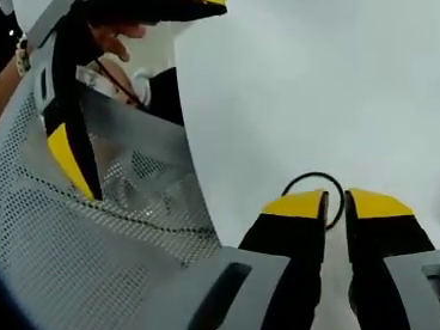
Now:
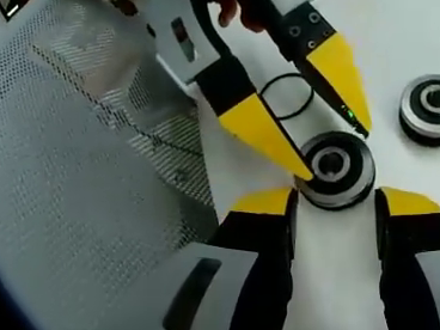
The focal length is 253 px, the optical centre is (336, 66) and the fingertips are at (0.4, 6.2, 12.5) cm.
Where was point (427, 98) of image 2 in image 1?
out of view
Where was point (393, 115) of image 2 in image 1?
out of view
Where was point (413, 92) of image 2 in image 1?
out of view
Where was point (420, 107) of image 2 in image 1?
out of view
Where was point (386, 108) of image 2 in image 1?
[435, 203]
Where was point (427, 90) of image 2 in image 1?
out of view
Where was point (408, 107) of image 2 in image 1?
out of view
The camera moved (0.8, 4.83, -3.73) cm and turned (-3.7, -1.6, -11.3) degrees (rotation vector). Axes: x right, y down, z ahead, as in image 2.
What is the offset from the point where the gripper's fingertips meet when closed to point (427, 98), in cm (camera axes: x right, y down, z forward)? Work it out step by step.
Match in image 1: out of view, so can't triangulate
Depth by eye ≈ 13.6 cm
Right of the camera ≈ 5.1 cm
Down from the camera ≈ 1.8 cm
Offset = (right, down, depth) - fingertips = (5.1, 1.8, 13.6) - (0.4, 6.2, 12.5) = (4.7, -4.4, 1.1) cm
Between the fingers? no
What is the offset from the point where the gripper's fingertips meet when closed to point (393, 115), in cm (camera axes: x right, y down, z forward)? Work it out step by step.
Match in image 1: out of view, so can't triangulate
Depth by eye ≈ 15.4 cm
Right of the camera ≈ 3.6 cm
Down from the camera ≈ 3.1 cm
Offset = (right, down, depth) - fingertips = (3.6, 3.1, 15.4) - (0.4, 6.2, 12.5) = (3.2, -3.1, 2.9) cm
Between the fingers? no
